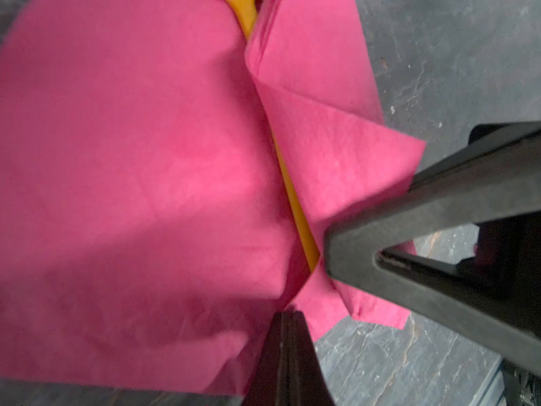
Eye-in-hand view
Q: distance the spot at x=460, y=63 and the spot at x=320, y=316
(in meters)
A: Straight line: 0.200 m.
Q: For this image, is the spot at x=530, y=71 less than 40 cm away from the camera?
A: yes
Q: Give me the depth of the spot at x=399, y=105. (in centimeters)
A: It's about 13.0 cm away.
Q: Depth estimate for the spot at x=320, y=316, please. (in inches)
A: 4.1 in.
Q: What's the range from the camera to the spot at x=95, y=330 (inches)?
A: 2.8 in or so.
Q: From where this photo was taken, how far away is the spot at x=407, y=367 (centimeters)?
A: About 14.3 cm.
